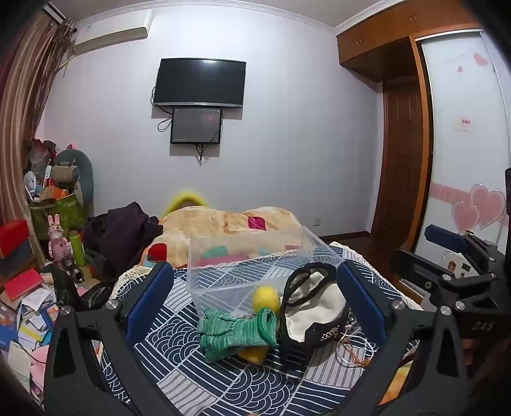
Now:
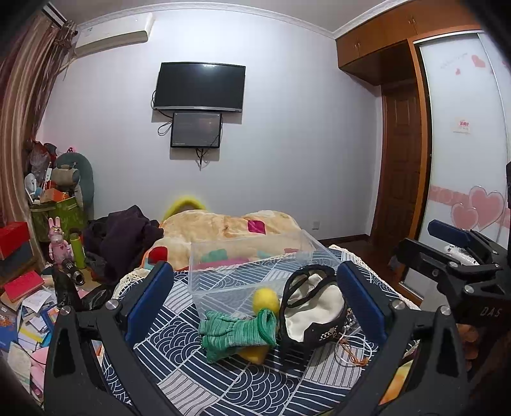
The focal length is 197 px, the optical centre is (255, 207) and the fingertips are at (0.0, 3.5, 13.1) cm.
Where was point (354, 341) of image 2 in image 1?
[356, 341]
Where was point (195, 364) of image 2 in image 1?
[194, 364]
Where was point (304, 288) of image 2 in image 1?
[306, 287]
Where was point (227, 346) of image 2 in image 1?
[226, 346]
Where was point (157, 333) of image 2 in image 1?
[155, 332]
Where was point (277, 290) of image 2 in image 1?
[277, 288]
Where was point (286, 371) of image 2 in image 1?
[287, 371]
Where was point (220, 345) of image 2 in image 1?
[219, 345]
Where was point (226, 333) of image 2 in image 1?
[225, 333]
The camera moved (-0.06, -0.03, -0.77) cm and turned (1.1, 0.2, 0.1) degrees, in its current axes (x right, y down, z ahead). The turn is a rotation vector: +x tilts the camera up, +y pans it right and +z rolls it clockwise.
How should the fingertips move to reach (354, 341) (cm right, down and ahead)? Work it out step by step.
Same point in image 1: (356, 341)
Lens distortion: too large to triangulate
Depth ~ 21.6 cm
Right of the camera ~ 14.9 cm
Down from the camera ~ 20.2 cm
From the fingertips = (right, down, depth) - fingertips = (14.9, 20.2, 21.6) - (0.0, 3.5, 13.1) = (14.9, 16.7, 8.5) cm
Would the fingertips close on that exact spot? no
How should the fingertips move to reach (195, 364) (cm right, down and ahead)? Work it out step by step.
Same point in image 1: (194, 364)
Lens distortion: too large to triangulate
Depth ~ 19.3 cm
Right of the camera ~ -8.1 cm
Down from the camera ~ 21.2 cm
From the fingertips = (right, down, depth) - fingertips = (-8.1, 21.2, 19.3) - (0.0, 3.5, 13.1) = (-8.1, 17.7, 6.2) cm
Would the fingertips close on that exact spot? no
